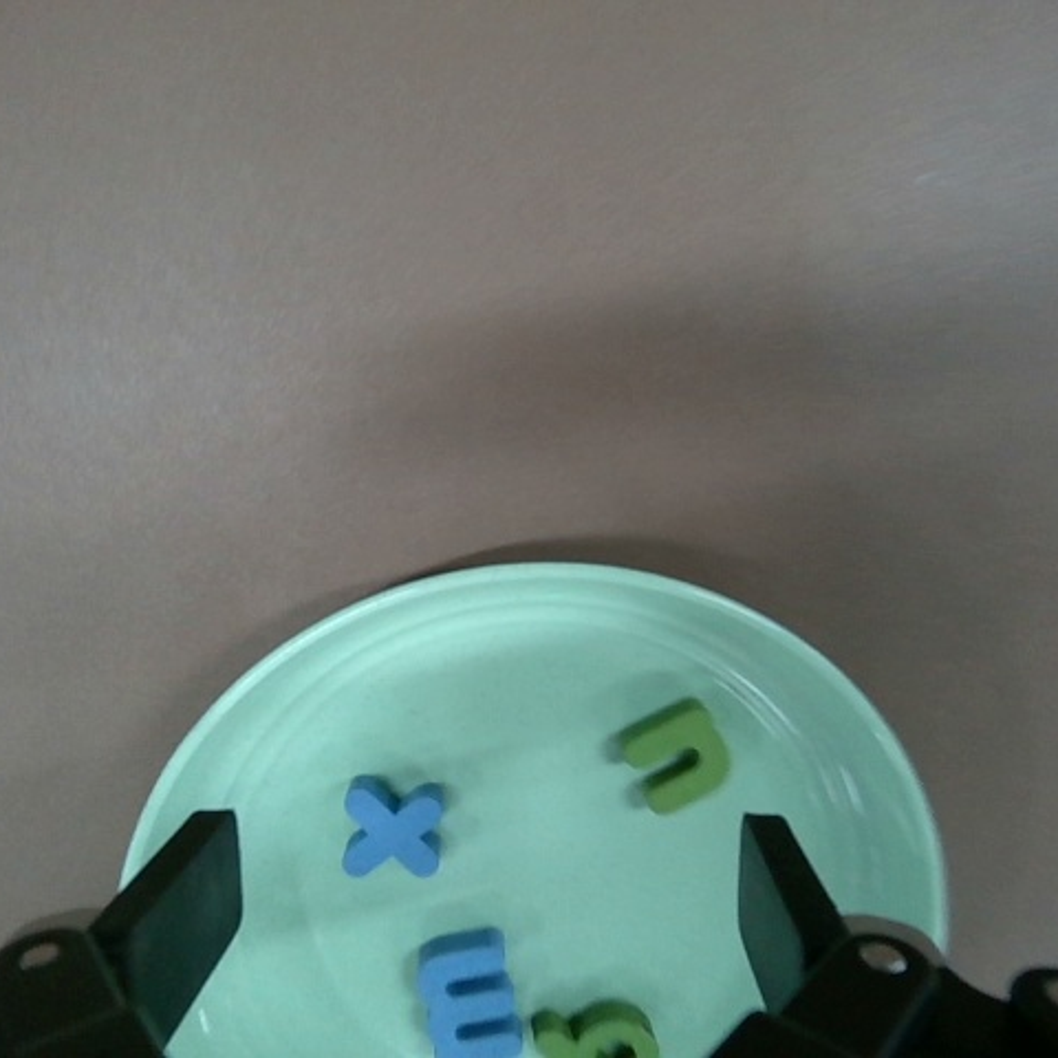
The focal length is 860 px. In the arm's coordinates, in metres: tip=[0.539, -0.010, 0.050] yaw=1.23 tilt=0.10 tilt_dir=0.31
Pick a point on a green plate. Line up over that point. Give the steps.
Green plate: at (492, 662)
Where the gripper would land: (489, 746)
Gap right in the picture: about 0.002 m
Gap up in the picture: about 0.023 m
Picture right, in the arm's axes = (cos(yaw), sin(yaw)) = (cos(1.23), sin(1.23)) = (0.334, 0.942)
Picture up, in the arm's axes = (-sin(yaw), cos(yaw)) = (-0.942, 0.334)
Move = gap right * picture right + gap up * picture up = 0.002 * (0.334, 0.942) + 0.023 * (-0.942, 0.334) = (-0.021, 0.010) m
Goal = tip + move = (0.539, -0.010) + (-0.021, 0.010) = (0.518, 0.000) m
Length of the move = sqrt((-0.021)^2 + 0.010^2) = 0.023 m
Lined up to begin with (within 0.02 m)? 0.023 >= 0.02, so no
